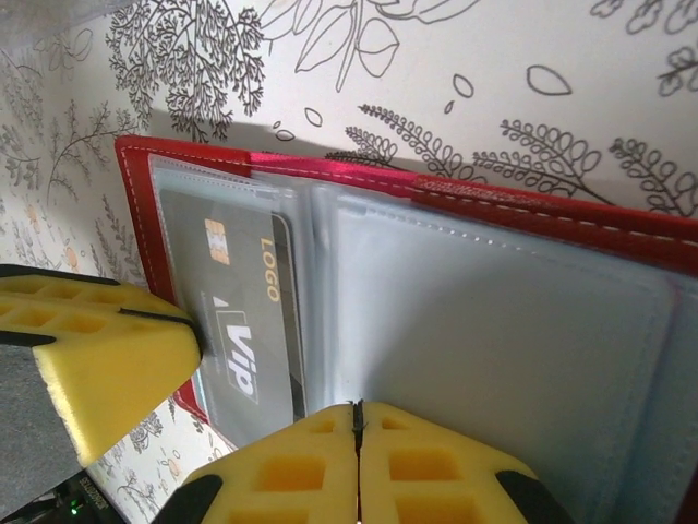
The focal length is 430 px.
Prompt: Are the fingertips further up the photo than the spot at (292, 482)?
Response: Yes.

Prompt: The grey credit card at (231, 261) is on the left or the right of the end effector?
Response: Left.

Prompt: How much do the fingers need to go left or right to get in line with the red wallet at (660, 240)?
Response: Right by 0.039m.

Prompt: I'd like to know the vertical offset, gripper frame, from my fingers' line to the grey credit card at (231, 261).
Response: Up by 0.027m.

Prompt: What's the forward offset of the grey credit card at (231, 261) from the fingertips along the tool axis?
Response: 0.026m.

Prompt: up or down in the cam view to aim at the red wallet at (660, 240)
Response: Up.

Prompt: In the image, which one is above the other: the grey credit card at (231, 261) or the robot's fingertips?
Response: The grey credit card at (231, 261).

